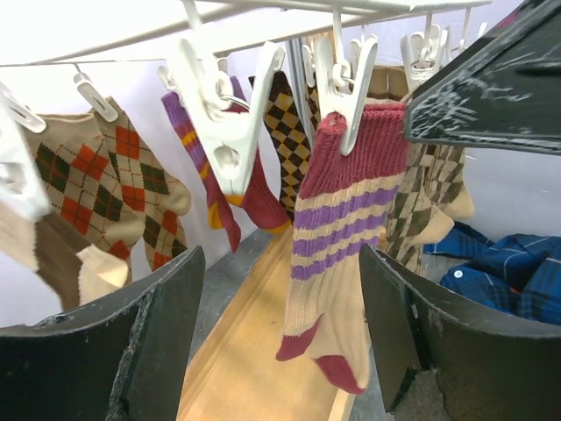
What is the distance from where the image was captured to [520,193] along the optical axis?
0.589 meters

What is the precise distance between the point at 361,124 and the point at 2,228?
0.253 metres

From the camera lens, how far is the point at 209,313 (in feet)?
2.122

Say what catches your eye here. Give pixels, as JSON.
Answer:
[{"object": "striped sock", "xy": [342, 237]}, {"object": "empty clip", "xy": [223, 114]}]

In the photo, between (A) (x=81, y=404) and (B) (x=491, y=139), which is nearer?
(A) (x=81, y=404)

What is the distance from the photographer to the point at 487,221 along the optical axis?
65.7 centimetres

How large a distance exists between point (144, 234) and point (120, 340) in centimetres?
40.7

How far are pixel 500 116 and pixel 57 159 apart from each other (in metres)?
0.397

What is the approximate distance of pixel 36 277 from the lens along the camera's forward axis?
49.5cm

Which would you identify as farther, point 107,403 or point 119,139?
point 119,139

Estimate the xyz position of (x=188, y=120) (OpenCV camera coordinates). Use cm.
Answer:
(-12.6, -11.8, 44.2)

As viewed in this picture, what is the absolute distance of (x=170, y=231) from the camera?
0.488m

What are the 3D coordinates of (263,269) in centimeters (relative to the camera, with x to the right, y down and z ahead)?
(-4.3, 11.3, 67.8)

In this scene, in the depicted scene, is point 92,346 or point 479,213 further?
point 479,213

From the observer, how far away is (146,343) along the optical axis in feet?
0.287

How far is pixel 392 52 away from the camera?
600mm

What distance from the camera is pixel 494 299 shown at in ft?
1.522

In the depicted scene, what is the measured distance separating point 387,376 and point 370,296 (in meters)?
0.029
